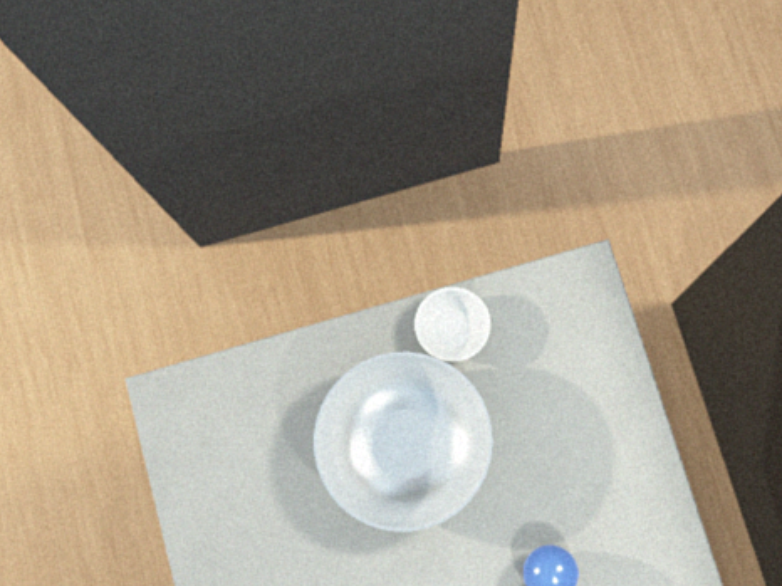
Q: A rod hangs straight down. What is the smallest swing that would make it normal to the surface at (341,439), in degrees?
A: approximately 44°
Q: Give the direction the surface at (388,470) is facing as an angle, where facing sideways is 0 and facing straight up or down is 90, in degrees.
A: approximately 86°
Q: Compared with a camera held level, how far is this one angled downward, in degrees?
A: approximately 78°
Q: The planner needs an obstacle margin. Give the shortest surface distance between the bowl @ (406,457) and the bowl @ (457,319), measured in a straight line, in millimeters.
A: approximately 12 millimeters
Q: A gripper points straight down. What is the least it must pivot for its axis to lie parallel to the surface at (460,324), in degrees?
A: approximately 89°
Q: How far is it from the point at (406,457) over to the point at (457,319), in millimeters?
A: approximately 160 millimeters
